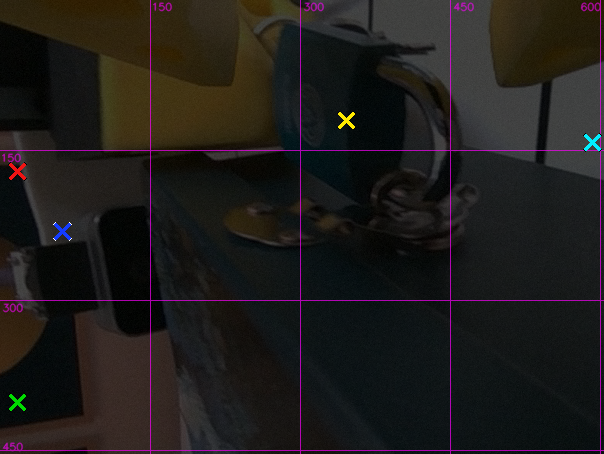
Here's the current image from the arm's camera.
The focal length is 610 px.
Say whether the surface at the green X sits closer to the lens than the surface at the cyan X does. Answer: No.
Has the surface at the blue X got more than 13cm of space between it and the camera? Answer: Yes.
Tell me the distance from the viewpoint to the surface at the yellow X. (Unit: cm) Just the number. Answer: 9.7
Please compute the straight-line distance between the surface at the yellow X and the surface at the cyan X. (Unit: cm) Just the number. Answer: 7.0
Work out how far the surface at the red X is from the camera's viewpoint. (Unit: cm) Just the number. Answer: 70.9
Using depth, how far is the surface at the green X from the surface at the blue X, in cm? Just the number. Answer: 63.7
